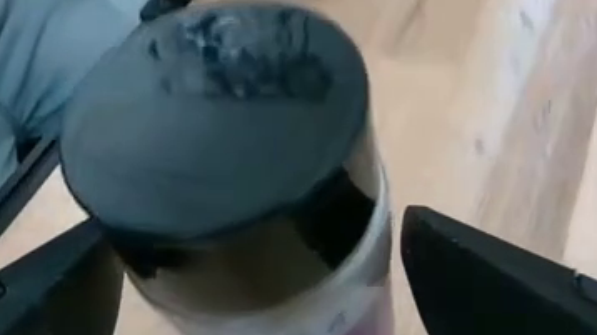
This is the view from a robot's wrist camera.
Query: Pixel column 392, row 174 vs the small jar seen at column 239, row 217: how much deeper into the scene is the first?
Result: 132 millimeters
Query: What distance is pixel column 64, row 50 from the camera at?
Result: 558 millimeters
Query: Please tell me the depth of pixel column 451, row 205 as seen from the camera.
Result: 184 millimeters
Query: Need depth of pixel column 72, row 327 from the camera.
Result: 74 millimeters
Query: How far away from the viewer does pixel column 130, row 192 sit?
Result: 65 millimeters
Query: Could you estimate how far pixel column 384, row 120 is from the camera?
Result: 208 millimeters
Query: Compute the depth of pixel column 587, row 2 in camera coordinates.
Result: 229 millimeters
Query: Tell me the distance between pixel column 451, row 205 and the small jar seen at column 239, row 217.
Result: 134 millimeters
